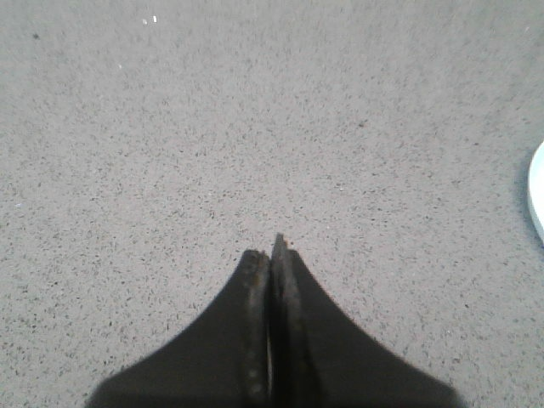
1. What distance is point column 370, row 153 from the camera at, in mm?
Approx. 355 mm
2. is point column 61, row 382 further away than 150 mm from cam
Yes
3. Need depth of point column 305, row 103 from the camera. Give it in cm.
Approx. 39.2 cm
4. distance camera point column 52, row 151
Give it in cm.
Approx. 35.9 cm
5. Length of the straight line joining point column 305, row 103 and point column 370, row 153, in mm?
Approx. 81 mm
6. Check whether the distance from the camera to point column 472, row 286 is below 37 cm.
Yes
